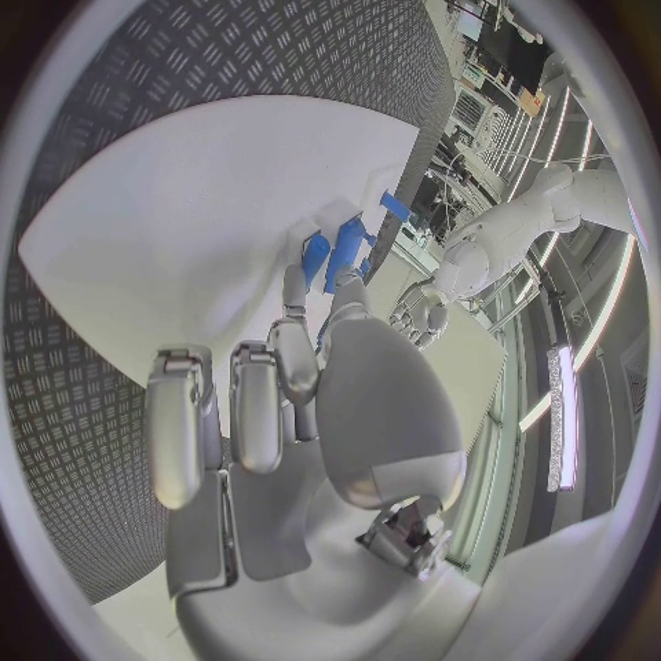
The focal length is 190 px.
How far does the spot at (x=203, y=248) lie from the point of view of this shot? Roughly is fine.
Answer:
71mm
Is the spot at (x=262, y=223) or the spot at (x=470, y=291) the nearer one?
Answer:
the spot at (x=262, y=223)
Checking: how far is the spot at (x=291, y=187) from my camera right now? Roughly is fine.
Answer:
96mm
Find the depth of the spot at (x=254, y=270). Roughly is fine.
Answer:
110mm
